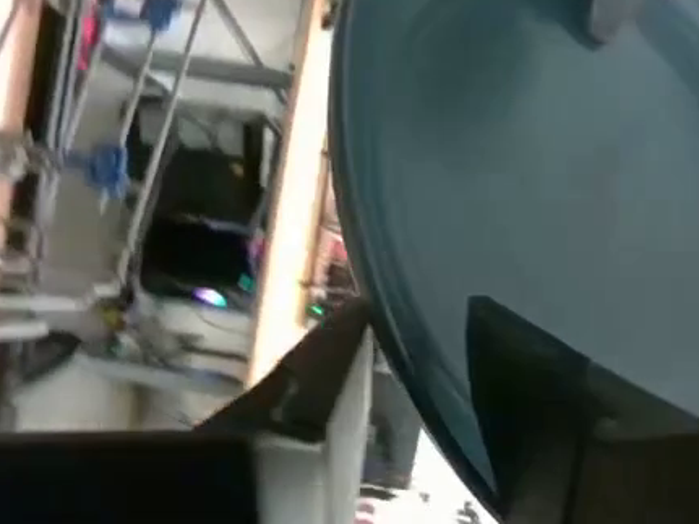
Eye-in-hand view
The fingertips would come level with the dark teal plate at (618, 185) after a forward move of 7.5 centimetres.
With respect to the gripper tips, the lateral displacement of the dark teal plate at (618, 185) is 6.8 centimetres right.
